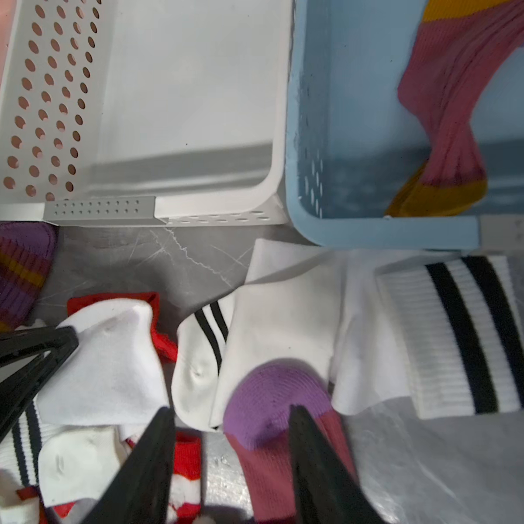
The camera sees the maroon sock at column 271, row 394 at a depth of 173 mm.
To line the gripper up with the maroon sock at column 271, row 394, it needs to move 28 mm to the right.
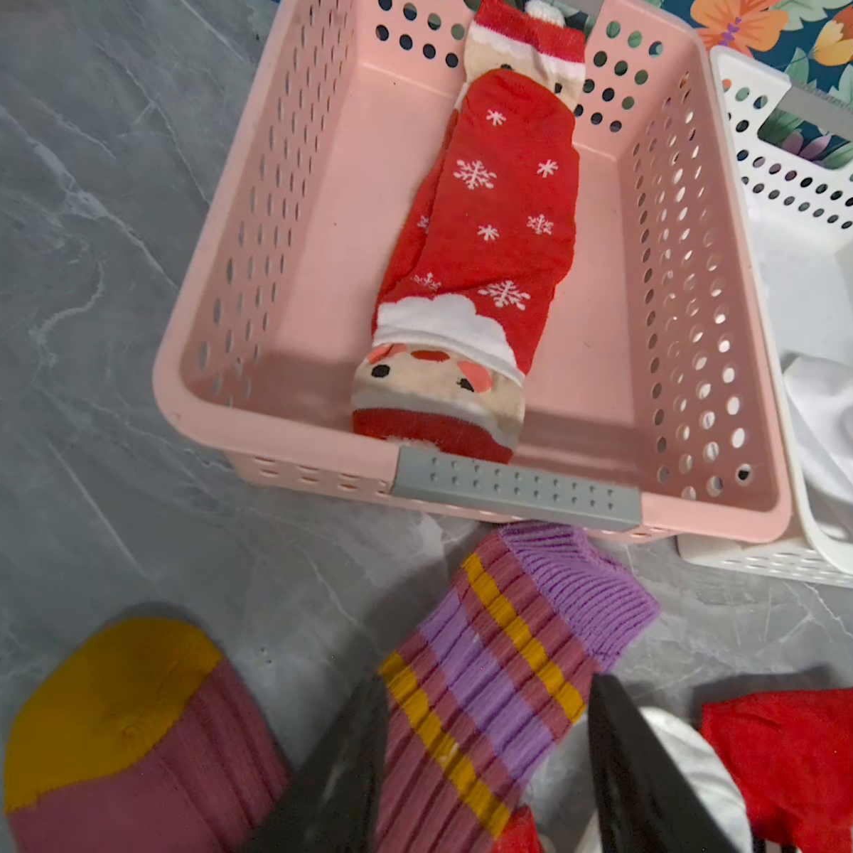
The camera sees the maroon-purple sock at column 503, row 666 at a depth of 197 mm.
To line the gripper up with the maroon-purple sock at column 503, row 666, it needs to move 3 mm to the right.
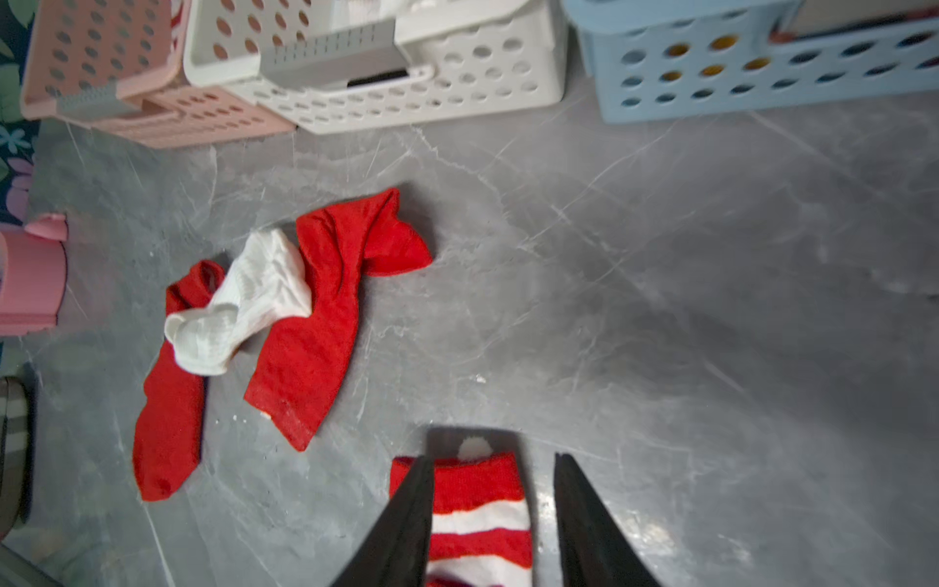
The camera sees the loose striped sock at column 477, row 512 at a depth of 174 mm.
To line the gripper up with the loose striped sock at column 477, row 512, it needs to move 5 mm to the left.
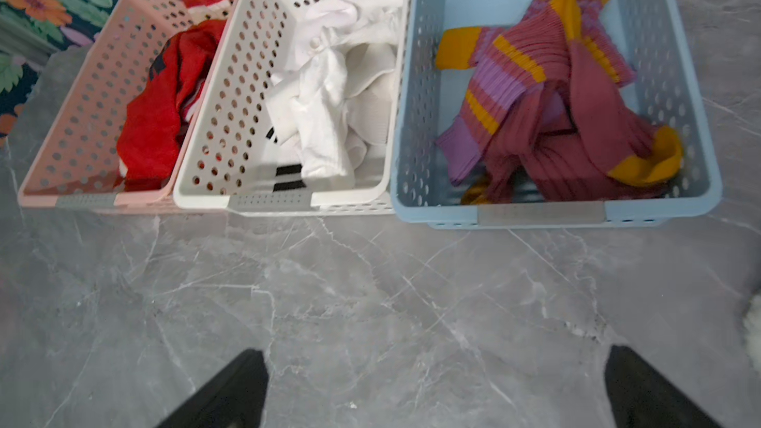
The camera sees the white socks at column 339, row 97 at a depth of 321 mm.
To line the gripper up with the maroon socks at column 558, row 108, it needs to move 118 mm to the right.
